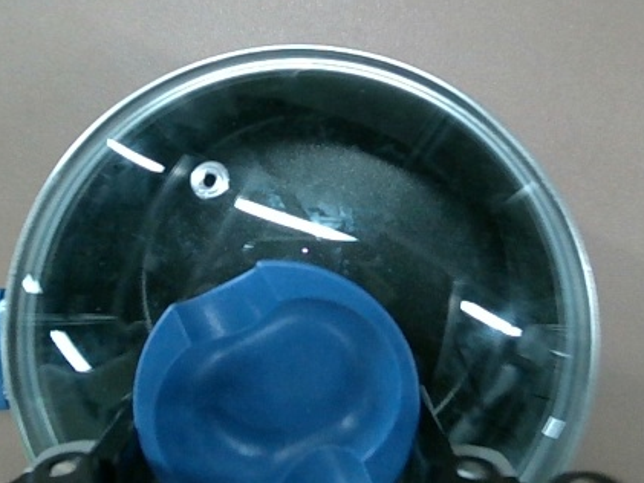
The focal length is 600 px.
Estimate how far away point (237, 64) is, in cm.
17.1
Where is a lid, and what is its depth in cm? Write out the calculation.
Position in the image: (343, 162)
Edges: (20, 240), (591, 278)
Size in pixels = √((591 − 20)² + (278 − 240)²) = 572 px
Physical size ≈ 16.8 cm
Distance from the camera = focal length × physical size / size in pixels = 600 × 16.8 / 572 = 17.6 cm
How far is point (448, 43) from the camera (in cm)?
25.5
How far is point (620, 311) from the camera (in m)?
0.25
